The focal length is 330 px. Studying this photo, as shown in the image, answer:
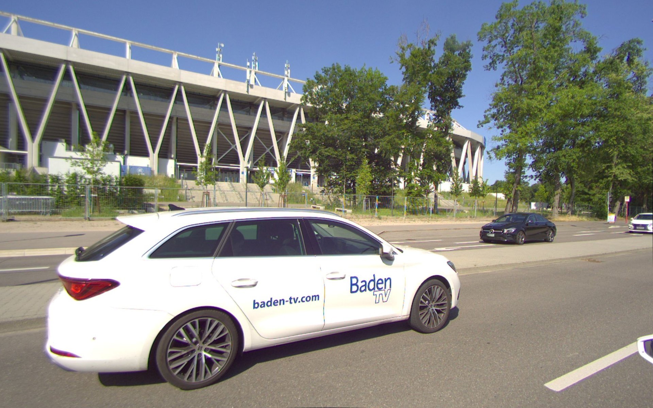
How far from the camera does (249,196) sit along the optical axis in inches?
2232

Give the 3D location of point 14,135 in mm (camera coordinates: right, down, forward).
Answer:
(-51871, -11226, 55175)

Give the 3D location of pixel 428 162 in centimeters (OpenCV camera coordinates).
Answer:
(1116, -478, 3765)

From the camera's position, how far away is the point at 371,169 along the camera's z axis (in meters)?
45.1

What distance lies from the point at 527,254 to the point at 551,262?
85cm

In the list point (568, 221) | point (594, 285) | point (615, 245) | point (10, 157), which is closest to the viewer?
point (594, 285)

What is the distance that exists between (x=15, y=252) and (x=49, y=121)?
68.7m

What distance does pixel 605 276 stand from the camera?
730 centimetres

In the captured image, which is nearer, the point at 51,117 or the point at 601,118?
the point at 601,118

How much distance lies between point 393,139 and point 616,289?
104 ft

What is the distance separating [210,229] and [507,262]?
27.4ft

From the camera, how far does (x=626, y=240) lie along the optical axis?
562 inches

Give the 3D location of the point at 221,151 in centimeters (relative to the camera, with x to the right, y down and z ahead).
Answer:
(-2320, -1139, 7257)

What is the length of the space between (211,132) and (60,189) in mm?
50064

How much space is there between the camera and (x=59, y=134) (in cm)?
6515

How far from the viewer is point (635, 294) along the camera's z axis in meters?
5.82

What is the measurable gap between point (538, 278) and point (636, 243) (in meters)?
10.5

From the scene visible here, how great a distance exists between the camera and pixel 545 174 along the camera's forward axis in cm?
4125

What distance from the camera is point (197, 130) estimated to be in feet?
241

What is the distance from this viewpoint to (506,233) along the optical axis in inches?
614

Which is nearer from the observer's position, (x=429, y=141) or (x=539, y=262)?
(x=539, y=262)

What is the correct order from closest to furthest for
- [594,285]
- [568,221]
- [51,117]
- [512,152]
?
1. [594,285]
2. [568,221]
3. [512,152]
4. [51,117]

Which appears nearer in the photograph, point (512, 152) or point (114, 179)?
point (114, 179)
